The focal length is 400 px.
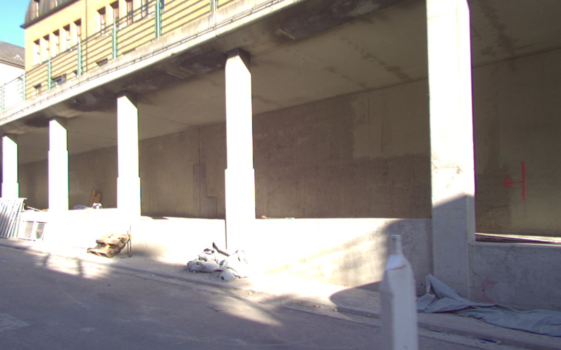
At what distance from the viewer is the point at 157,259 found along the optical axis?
9.53 meters

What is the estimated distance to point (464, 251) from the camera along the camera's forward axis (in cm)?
556

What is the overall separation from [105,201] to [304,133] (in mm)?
11927

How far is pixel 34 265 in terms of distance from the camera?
895 centimetres

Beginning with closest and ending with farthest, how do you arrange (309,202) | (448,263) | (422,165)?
(448,263)
(422,165)
(309,202)

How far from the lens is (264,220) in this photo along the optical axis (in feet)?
25.2

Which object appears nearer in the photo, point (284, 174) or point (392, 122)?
point (392, 122)

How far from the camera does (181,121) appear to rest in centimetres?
1490

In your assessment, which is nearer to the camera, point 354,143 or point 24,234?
point 354,143

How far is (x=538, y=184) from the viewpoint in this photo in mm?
9239

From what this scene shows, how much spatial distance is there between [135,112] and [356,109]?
627 centimetres

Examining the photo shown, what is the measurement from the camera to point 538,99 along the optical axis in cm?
934

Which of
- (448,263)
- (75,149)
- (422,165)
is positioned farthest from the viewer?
(75,149)

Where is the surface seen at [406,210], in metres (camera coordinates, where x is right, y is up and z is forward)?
(3.32, -0.92, 10.94)

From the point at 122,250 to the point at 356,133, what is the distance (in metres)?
7.28

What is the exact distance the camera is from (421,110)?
1082cm

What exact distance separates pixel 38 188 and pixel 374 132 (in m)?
21.3

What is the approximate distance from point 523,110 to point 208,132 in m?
10.2

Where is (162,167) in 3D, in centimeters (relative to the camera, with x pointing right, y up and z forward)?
(-514, 30, 1716)

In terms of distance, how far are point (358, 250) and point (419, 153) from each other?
5.19 metres

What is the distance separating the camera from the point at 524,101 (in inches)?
375

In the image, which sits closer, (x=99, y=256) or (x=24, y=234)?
(x=99, y=256)

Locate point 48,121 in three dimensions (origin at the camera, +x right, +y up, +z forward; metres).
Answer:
(-7.96, 1.79, 13.42)
